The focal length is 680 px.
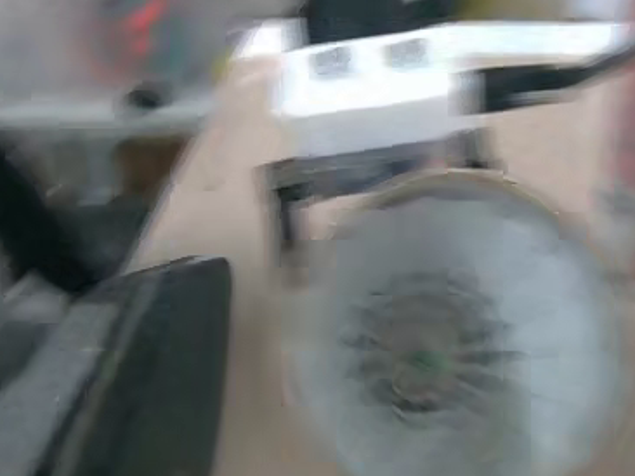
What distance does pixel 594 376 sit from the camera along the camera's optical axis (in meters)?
0.13

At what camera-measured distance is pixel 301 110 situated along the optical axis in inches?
7.04

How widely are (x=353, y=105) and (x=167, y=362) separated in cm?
11.3

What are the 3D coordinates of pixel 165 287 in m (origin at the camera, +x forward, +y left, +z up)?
(0.080, 0.017, -0.006)

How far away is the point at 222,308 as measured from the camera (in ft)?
0.33

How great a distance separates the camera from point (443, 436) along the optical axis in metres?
0.14

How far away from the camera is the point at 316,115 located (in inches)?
7.00

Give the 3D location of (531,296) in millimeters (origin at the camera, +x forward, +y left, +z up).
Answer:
(137, -44, -12)

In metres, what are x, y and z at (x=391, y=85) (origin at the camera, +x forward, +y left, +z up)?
(0.176, -0.019, 0.039)

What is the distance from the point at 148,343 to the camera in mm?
73

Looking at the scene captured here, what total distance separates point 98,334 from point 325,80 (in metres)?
0.13

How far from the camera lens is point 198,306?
0.09 m

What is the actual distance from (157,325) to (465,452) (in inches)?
3.43

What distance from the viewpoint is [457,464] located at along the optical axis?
0.454 ft

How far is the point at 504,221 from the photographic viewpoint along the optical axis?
0.14 m
